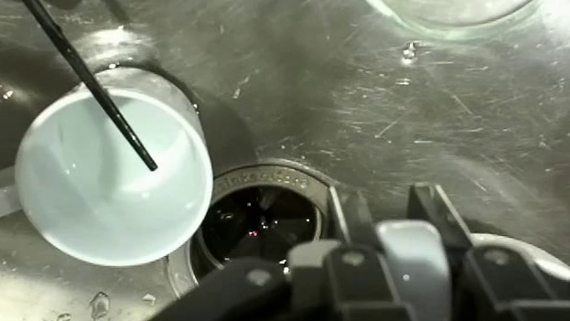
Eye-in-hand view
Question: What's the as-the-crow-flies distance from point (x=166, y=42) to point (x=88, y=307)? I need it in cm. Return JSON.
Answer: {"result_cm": 17.0}

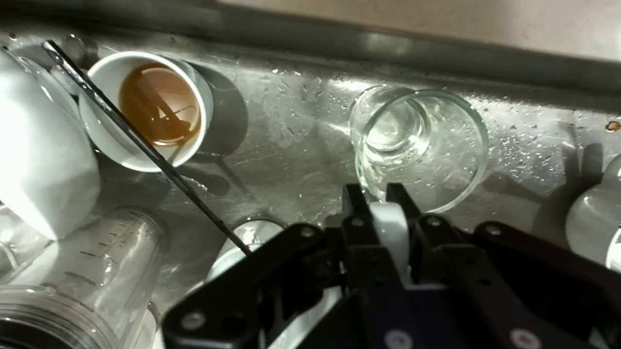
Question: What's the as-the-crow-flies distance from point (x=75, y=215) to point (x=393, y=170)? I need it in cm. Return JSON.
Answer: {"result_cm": 25.0}

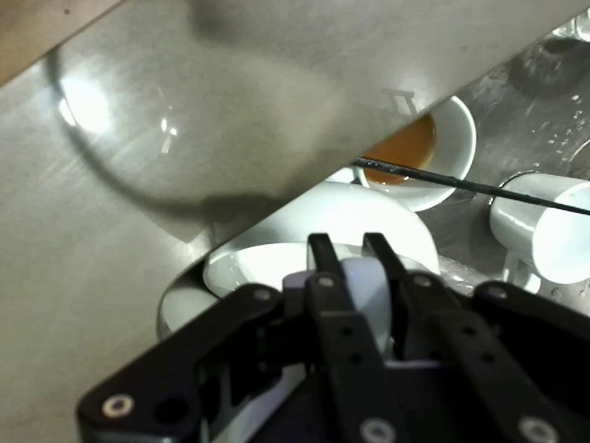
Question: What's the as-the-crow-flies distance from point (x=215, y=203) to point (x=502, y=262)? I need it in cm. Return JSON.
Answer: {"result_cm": 37.3}

